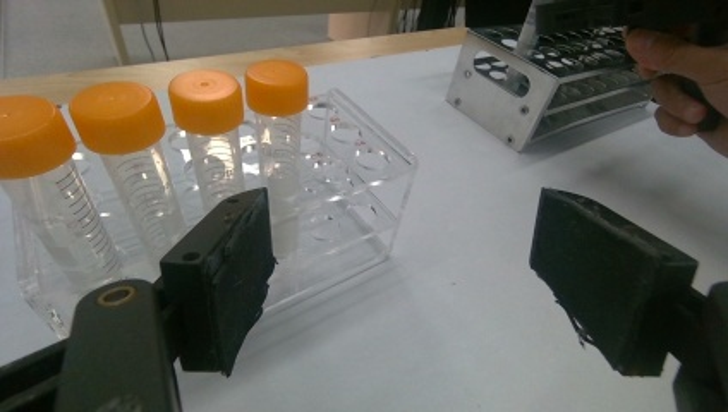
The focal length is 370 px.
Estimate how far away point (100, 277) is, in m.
0.121
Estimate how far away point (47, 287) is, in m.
0.112
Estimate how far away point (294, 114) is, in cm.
12.5
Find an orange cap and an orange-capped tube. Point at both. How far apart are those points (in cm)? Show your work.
Orange cap: pixel (36, 138), depth ≈ 8.7 cm
Orange-capped tube: pixel (42, 182), depth ≈ 9.3 cm
Difference in the image plane ≈ 1.1 cm
Depth difference = 9.3 − 8.7 = 0.6 cm
Total distance = √(difference in the image plane² + depth difference²) = √(1.1² + 0.6²) = 1.3 cm
